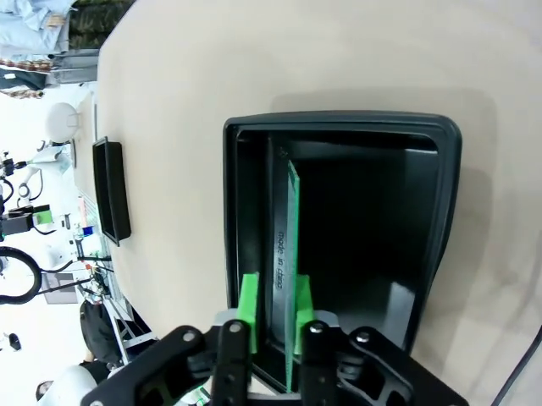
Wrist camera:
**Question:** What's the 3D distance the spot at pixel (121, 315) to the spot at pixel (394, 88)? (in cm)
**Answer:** 229.2 centimetres

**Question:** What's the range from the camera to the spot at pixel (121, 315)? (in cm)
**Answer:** 194.1 centimetres

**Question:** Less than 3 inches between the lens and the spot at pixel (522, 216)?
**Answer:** No

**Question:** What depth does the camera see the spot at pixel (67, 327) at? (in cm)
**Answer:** 237.7 centimetres

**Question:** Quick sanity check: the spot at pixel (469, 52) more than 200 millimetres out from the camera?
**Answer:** No

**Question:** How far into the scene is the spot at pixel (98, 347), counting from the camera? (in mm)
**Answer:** 1517 millimetres

